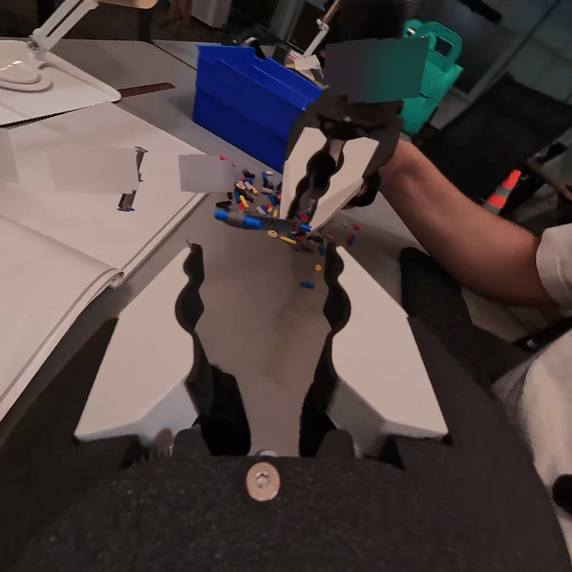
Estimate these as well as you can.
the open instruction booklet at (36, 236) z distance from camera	21 centimeters
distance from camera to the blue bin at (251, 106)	42 centimeters
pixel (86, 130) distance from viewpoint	33 centimeters
